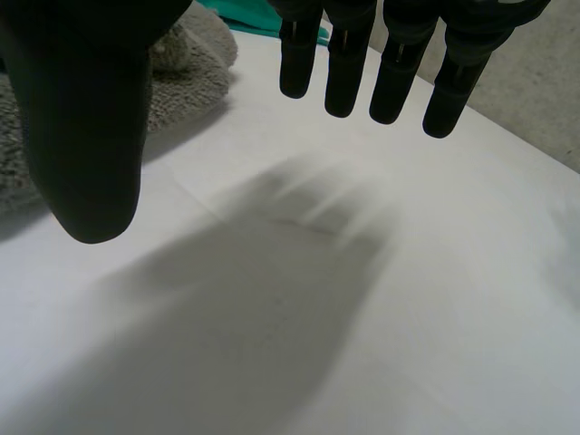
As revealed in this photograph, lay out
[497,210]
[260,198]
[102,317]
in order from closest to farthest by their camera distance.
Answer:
[102,317]
[260,198]
[497,210]

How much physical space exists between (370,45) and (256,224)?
56.4 centimetres

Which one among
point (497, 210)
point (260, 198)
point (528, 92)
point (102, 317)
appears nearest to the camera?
point (102, 317)

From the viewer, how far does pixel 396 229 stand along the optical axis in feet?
0.757

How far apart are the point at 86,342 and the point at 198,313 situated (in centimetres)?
4.0

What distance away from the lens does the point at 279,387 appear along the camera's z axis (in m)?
0.134

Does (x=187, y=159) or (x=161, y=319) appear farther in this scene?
(x=187, y=159)

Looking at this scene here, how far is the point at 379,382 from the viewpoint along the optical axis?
0.491 feet

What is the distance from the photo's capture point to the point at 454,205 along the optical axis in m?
0.284

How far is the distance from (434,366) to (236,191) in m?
0.133

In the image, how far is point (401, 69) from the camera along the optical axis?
13.6 centimetres

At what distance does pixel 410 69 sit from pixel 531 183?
1.120 ft

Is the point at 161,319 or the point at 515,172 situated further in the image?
the point at 515,172

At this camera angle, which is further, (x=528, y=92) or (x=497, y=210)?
(x=528, y=92)

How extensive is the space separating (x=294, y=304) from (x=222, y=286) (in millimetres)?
34

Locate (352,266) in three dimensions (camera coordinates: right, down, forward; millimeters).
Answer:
(35, 28, 192)

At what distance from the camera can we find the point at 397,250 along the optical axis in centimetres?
21.5

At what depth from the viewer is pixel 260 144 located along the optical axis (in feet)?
0.806

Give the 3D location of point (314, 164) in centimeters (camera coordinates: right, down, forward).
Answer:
(2.0, -3.5, 25.3)

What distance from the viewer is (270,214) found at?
0.198m

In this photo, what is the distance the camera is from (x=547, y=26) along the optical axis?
1.604 ft

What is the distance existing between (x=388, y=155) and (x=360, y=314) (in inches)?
6.96

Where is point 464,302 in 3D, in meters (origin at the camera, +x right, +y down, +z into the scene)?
(0.102, 0.050, 0.203)
